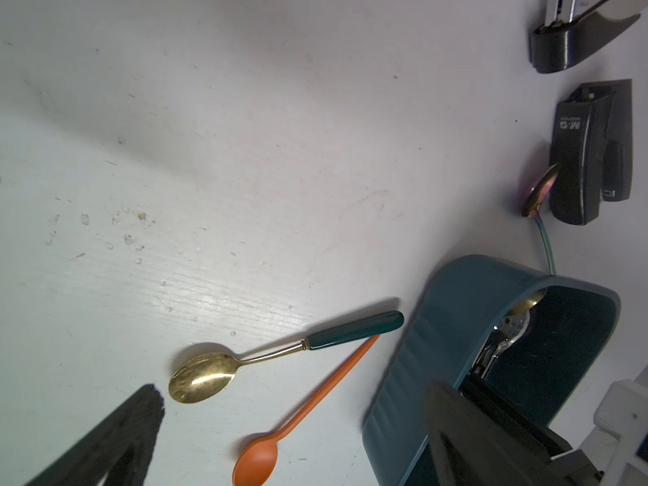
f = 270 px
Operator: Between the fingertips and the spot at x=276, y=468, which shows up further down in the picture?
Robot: the spot at x=276, y=468
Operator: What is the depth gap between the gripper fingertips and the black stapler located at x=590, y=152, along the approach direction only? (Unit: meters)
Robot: approx. 0.147 m
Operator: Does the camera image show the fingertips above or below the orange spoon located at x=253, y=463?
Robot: above
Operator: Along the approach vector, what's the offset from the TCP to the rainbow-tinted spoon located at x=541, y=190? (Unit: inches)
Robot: approx. 6.1 in
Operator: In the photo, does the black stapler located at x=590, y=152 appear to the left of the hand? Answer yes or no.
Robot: no
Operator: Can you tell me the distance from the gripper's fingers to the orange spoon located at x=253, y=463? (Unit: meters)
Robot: approx. 0.208 m
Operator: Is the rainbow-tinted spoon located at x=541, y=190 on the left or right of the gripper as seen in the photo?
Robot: right
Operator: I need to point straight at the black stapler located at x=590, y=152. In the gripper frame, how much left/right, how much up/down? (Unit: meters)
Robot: right by 0.218 m, up by 0.052 m
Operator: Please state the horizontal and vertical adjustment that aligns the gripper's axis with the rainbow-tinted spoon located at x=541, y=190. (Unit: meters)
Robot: right by 0.202 m, up by 0.021 m
